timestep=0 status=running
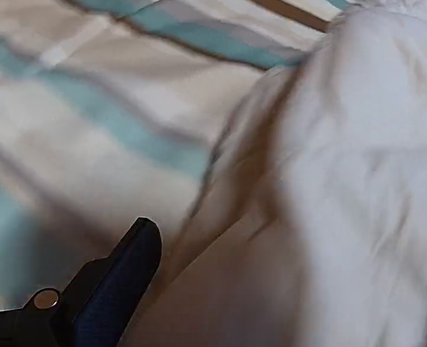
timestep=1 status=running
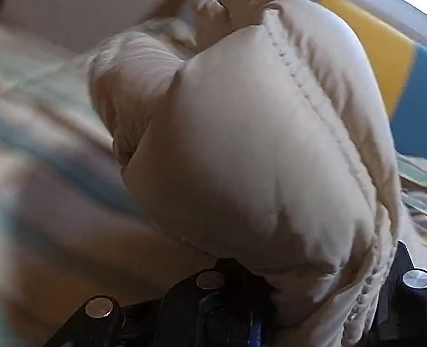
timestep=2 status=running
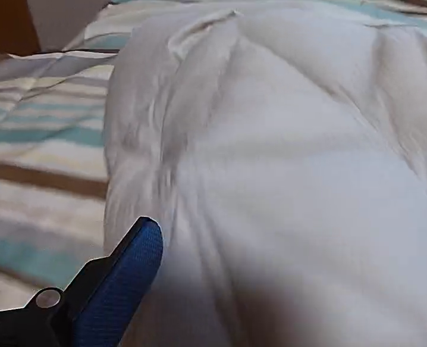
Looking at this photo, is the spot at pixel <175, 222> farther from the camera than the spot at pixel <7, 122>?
no

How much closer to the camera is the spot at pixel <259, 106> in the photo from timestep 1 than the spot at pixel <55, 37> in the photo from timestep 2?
56.4 inches

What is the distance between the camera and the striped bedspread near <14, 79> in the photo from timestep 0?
9.0 inches

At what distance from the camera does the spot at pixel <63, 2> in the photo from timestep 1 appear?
54.7 inches

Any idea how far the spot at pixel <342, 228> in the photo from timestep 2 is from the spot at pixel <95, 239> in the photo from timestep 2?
7.0 inches

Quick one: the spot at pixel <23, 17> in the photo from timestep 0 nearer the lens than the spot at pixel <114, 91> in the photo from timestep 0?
no

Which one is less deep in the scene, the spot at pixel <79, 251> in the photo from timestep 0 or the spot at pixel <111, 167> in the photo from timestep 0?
the spot at pixel <79, 251> in the photo from timestep 0

